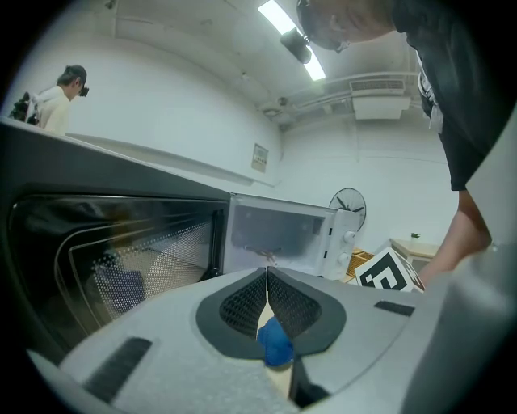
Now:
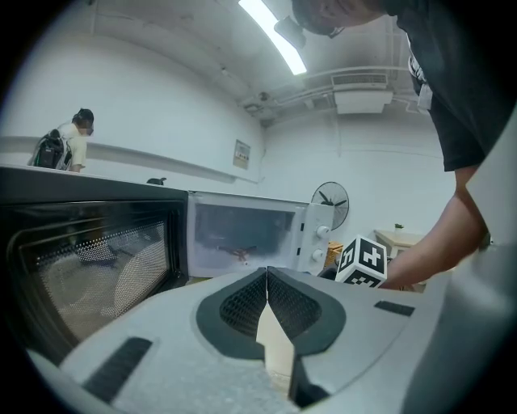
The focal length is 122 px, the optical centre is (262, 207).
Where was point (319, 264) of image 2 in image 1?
[344, 267]
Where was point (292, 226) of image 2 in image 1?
[321, 230]
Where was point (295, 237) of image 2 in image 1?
[323, 241]
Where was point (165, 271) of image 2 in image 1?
[204, 270]
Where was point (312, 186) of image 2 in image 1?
[330, 192]
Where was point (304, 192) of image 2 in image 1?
[321, 196]
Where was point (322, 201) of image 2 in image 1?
[340, 207]
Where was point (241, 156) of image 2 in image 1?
[259, 159]
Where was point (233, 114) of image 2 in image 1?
[252, 118]
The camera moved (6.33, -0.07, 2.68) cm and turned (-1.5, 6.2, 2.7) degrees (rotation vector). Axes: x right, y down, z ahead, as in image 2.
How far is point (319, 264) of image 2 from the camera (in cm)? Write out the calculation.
In image 1: (344, 267)
Lens distortion: too large to triangulate
Depth by eye ≈ 35.5 cm
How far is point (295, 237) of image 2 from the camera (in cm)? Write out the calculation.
In image 1: (323, 241)
Lens distortion: too large to triangulate
Depth by eye ≈ 36.7 cm
